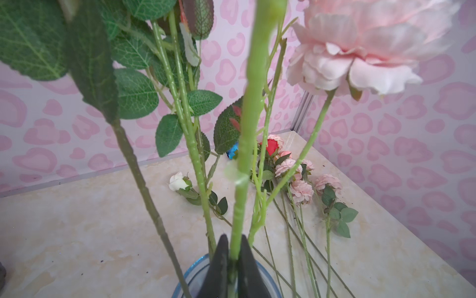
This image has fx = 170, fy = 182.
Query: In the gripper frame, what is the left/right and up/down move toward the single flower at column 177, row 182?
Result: 14 cm left, then 18 cm down.
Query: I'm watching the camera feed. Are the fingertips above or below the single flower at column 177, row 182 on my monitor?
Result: Below.
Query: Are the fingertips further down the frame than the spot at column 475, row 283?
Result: No.
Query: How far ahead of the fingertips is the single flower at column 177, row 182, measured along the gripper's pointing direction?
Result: 30 cm.
